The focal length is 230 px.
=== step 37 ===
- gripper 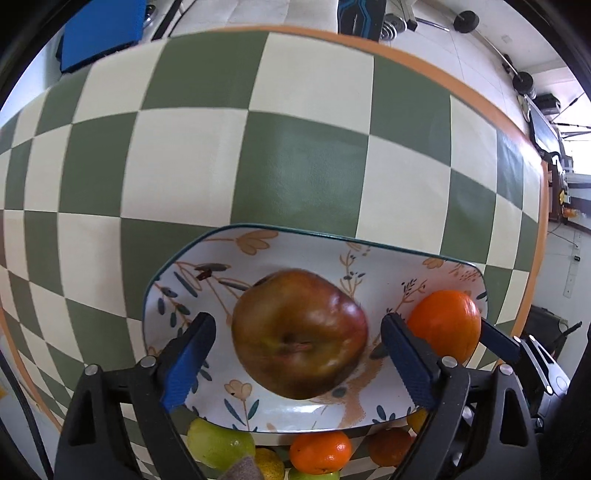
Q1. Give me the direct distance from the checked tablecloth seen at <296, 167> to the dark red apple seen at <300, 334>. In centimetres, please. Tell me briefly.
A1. approx 9 cm

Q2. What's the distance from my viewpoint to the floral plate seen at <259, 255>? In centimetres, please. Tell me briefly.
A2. Depth: 12 cm.

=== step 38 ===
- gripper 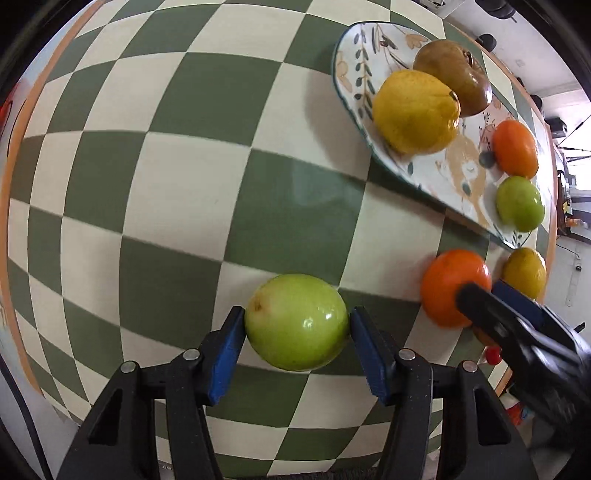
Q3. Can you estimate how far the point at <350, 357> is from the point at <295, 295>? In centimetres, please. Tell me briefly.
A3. approx 10 cm

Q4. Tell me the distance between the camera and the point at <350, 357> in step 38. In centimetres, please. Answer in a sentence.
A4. Its depth is about 16 cm.

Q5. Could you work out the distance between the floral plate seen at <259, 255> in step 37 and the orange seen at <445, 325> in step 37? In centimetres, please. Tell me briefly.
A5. Somewhere around 12 cm.

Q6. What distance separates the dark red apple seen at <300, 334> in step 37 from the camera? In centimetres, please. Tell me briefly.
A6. 8 cm from the camera.

